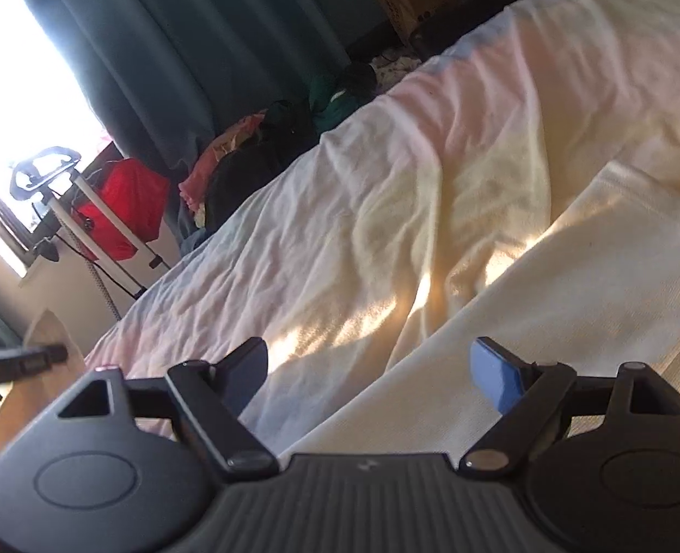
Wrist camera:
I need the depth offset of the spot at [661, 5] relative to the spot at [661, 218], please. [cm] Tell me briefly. About 14.0 cm further away.
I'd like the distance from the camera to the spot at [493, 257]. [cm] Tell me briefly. Looks like 26.2 cm.
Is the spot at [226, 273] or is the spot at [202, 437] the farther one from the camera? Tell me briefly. The spot at [226, 273] is deeper.
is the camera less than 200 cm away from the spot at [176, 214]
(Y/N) Y
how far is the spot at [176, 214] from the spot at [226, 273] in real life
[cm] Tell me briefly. Just about 103.8 cm.
